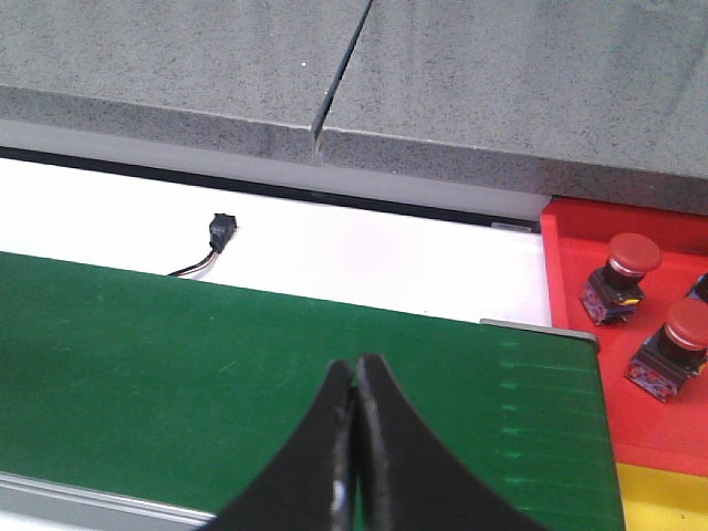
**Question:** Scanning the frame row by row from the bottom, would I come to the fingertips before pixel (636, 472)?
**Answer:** no

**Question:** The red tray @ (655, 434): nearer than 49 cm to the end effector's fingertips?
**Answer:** yes

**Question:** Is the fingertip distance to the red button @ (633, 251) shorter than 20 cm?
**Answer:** no

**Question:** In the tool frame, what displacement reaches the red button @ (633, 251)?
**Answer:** 20.5 cm right, 7.1 cm down, 28.6 cm forward

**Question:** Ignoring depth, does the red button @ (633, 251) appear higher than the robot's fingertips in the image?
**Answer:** yes

